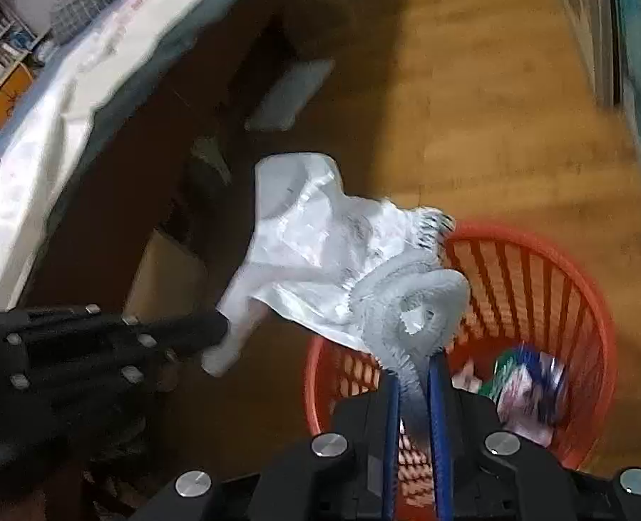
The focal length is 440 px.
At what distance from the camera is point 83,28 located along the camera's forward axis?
1.915 meters

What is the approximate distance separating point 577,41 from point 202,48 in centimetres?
80.8

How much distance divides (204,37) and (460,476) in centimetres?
80.9

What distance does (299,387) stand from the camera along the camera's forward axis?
2.473 ft

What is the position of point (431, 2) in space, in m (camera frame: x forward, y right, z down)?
(1.217, 0.324, -0.840)

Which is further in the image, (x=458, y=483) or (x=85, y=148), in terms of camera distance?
(x=85, y=148)

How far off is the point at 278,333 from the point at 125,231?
1.185ft

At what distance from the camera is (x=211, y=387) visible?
2.816 feet

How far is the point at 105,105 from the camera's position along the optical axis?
535mm

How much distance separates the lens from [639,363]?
0.479m

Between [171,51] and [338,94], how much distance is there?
0.619 meters

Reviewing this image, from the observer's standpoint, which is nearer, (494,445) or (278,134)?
(494,445)

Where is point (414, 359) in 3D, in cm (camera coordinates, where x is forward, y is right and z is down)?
(12.0, 2.6, 2.8)

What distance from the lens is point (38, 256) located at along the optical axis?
0.448 meters

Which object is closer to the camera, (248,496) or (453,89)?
(248,496)

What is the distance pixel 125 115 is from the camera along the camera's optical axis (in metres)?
0.563

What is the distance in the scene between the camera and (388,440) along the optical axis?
8.8 cm

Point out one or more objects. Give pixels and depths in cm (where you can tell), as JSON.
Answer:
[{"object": "wrapper", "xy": [324, 250]}, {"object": "curled white foam net sleeve", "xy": [413, 310]}, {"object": "bed", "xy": [125, 50], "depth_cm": 63.3}]
